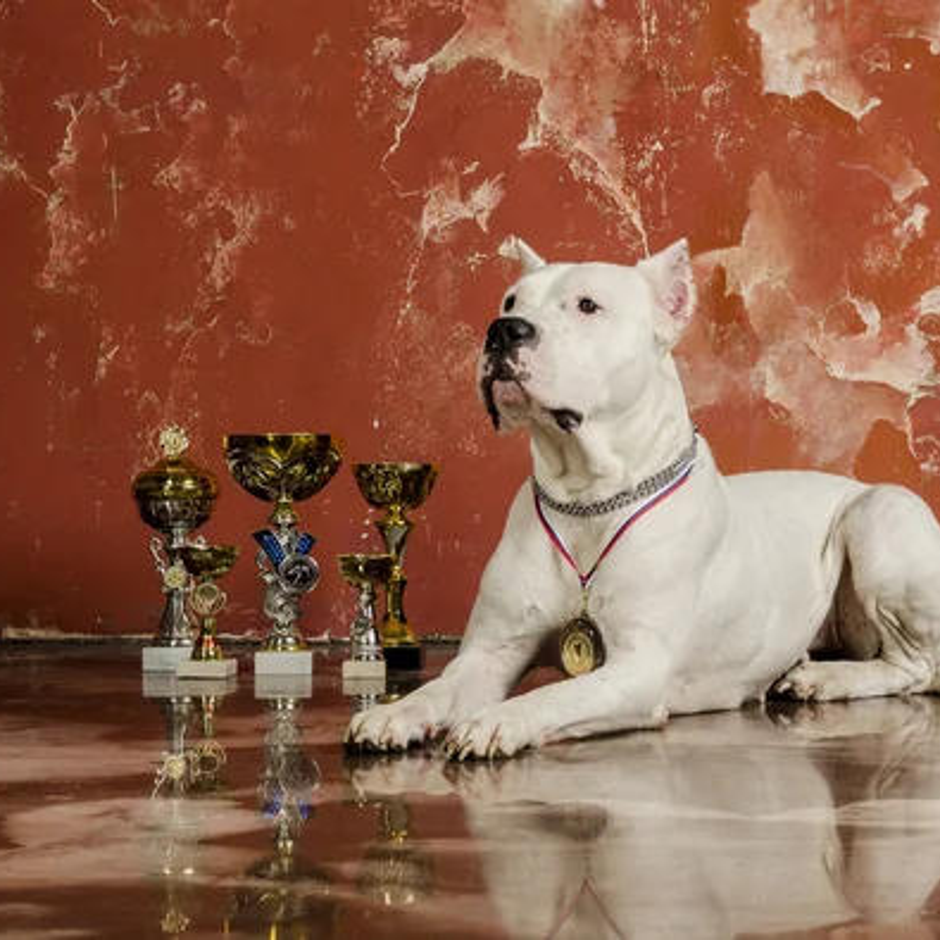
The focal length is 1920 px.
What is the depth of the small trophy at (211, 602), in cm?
498.4
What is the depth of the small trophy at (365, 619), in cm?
509.0
